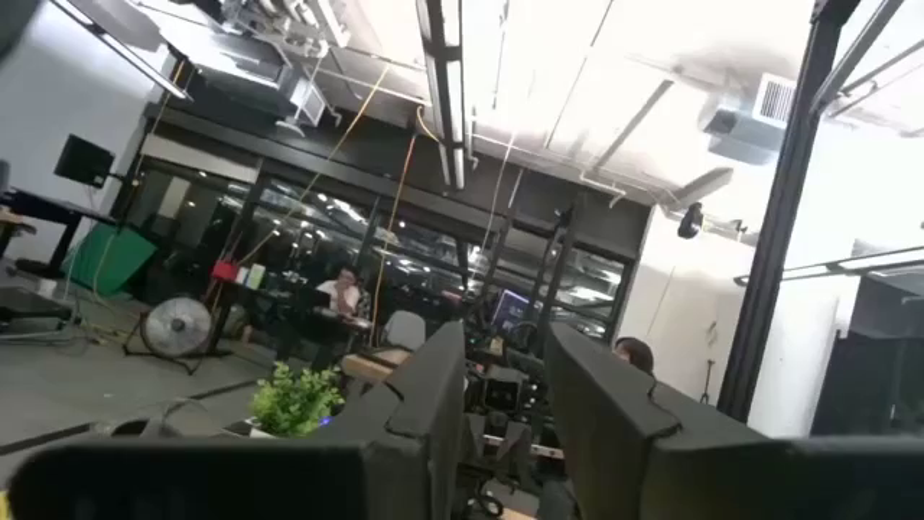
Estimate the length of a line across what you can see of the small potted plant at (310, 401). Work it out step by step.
Real size ≈ 12.3 cm
Edges: (253, 398), (341, 403)
Size in pixels = sqrt((341 - 253)^2 + (403 - 398)^2) = 88 px
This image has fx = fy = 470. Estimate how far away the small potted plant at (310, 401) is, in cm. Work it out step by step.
Depth = focal length * real size / size in pixels = 470 * 12.3 / 88 = 65.7 cm
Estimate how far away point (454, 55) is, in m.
2.43
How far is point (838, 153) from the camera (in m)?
2.77
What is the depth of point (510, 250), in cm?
446.4
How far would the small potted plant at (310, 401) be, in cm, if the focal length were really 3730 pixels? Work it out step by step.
Depth = focal length * real size / size in pixels = 3730 * 12.3 / 88 = 521.4 cm
